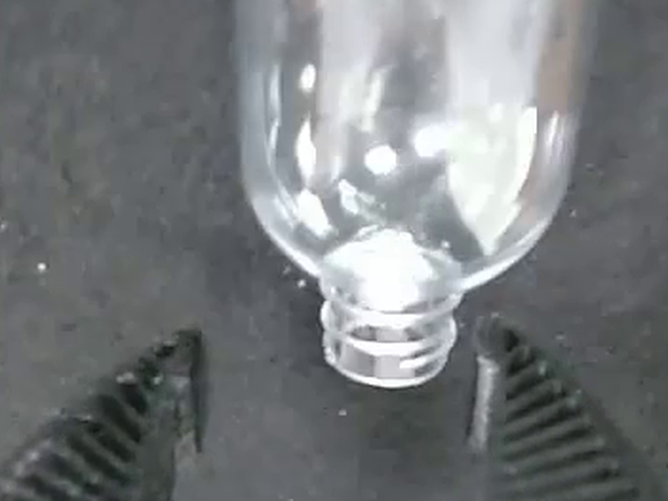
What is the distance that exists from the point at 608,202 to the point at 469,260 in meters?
0.03

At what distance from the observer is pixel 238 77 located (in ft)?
0.41

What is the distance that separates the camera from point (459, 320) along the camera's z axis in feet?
0.47

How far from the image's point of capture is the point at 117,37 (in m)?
0.12

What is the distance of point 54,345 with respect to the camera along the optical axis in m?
0.15

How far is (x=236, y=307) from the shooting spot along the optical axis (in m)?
0.14

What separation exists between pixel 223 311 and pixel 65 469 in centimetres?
5.0

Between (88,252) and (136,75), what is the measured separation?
0.104 ft

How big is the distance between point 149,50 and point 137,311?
0.148ft

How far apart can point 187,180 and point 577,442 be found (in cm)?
6.8

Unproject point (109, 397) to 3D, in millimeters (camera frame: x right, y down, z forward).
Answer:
(-29, 19, 110)

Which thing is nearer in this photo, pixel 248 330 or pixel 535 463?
pixel 535 463

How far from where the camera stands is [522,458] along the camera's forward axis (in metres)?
0.10

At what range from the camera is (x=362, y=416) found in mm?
154

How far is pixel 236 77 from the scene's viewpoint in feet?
0.41

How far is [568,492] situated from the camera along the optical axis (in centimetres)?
9.8

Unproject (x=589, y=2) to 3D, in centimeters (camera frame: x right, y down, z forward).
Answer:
(3.4, -3.3, 11.9)

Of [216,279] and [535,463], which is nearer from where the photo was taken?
[535,463]

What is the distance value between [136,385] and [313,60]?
5.0cm

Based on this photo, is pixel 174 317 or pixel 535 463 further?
pixel 174 317

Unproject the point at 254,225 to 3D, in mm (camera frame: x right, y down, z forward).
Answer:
(-13, -4, 137)
